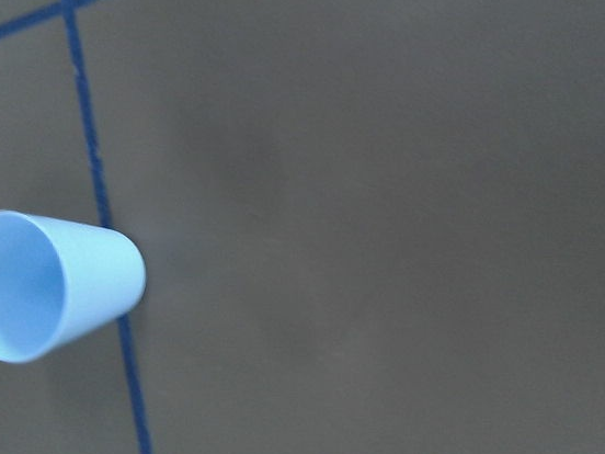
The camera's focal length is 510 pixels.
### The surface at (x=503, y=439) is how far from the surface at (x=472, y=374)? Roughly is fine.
That's roughly 39 mm.

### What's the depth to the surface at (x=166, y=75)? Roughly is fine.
Approximately 327 mm.

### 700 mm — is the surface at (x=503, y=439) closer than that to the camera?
Yes

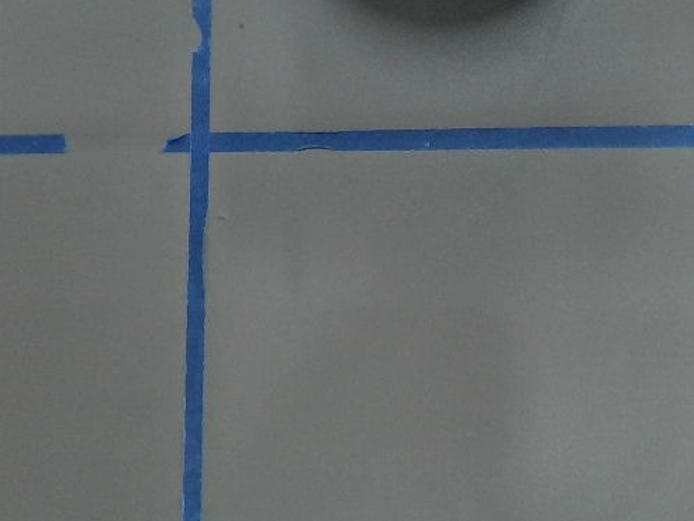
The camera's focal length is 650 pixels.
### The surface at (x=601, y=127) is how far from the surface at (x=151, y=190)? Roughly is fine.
That's roughly 221 mm.

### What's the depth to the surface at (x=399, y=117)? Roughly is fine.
Approximately 312 mm.

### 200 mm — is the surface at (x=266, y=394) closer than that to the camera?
No

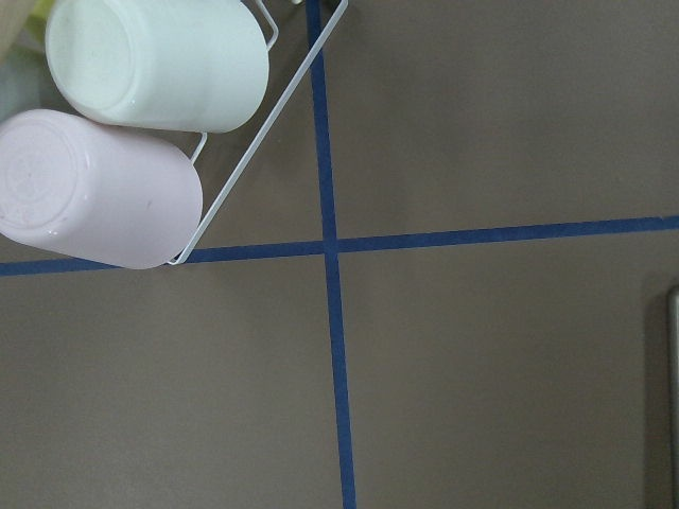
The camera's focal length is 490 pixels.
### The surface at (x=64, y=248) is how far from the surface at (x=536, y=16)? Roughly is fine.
That's roughly 331 mm.

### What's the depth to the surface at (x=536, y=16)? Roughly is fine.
Approximately 344 mm.

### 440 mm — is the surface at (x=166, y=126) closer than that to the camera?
Yes

